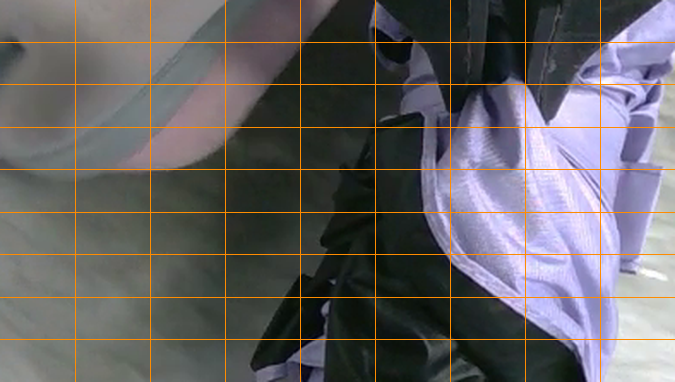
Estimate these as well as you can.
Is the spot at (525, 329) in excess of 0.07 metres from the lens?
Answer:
Yes
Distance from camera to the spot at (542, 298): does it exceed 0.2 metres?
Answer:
No
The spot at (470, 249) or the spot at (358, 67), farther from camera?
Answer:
The spot at (358, 67)
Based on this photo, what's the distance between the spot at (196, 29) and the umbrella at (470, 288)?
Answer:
0.094 metres
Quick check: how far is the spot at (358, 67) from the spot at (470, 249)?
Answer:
0.119 metres
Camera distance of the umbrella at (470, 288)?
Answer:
0.111 metres
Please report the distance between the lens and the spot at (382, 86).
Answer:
0.221 metres
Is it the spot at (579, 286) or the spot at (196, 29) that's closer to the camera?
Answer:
The spot at (579, 286)
